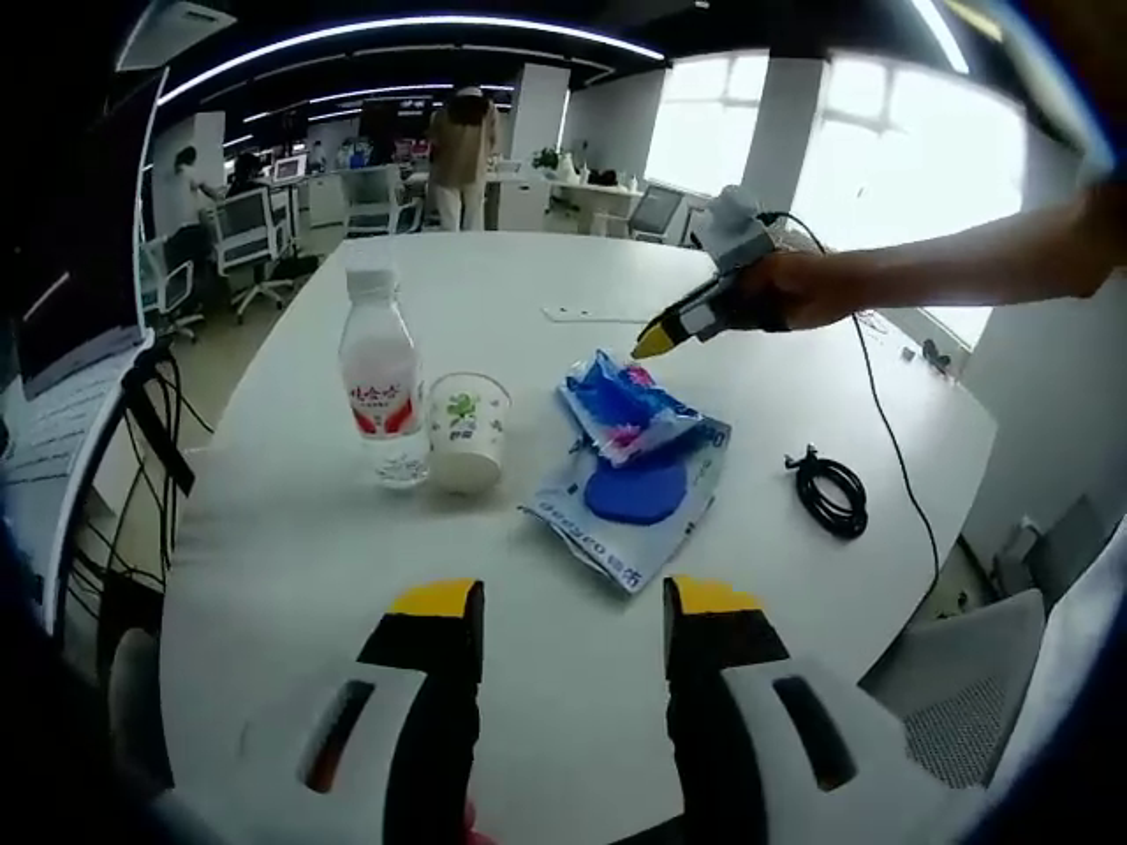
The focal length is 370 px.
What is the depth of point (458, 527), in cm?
25.7
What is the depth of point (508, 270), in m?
0.693
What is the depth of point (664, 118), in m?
3.289
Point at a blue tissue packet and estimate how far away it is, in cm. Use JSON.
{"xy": [617, 400], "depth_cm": 35.1}
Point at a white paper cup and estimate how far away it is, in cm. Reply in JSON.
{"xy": [467, 414], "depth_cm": 26.7}
